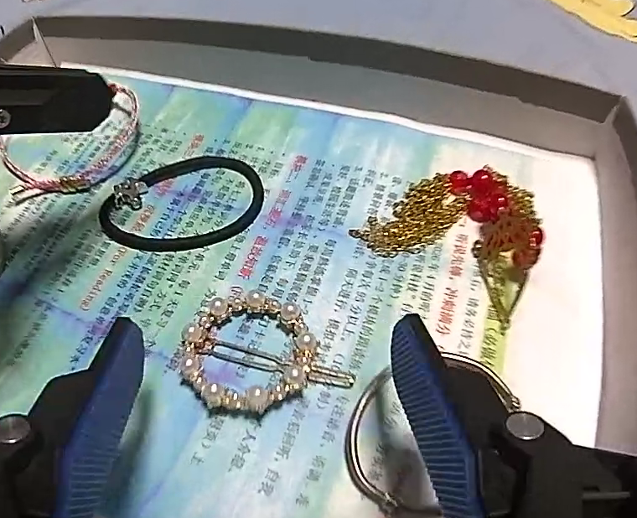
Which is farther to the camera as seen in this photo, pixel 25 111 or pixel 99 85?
pixel 99 85

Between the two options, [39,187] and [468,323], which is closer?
[468,323]

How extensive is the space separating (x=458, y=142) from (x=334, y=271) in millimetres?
79

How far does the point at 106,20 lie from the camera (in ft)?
0.706

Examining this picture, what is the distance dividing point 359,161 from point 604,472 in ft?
0.483

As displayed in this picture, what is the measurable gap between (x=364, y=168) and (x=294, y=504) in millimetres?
123

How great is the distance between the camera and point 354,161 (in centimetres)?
19.6

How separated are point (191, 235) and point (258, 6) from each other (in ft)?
0.559

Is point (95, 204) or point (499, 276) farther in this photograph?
point (95, 204)

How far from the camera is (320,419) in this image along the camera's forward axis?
14.0 cm

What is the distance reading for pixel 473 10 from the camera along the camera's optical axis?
10.61 inches

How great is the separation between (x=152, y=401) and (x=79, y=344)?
0.108 ft

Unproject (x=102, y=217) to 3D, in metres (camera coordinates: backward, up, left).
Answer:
(-0.180, 0.014, 0.080)

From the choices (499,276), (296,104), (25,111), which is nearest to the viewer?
(25,111)

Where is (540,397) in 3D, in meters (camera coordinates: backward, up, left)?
(-0.139, -0.042, -0.066)

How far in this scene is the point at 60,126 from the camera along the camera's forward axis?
0.130 m

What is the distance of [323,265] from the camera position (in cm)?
17.0

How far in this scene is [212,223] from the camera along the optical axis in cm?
18.1

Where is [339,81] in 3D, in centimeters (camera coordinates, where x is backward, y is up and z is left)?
(-20.6, 7.3, -1.0)

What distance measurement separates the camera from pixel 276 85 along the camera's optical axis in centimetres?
21.7

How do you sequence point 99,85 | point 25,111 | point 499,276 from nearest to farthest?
point 25,111
point 99,85
point 499,276

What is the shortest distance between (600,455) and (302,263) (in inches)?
4.47

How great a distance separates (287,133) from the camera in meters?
0.207
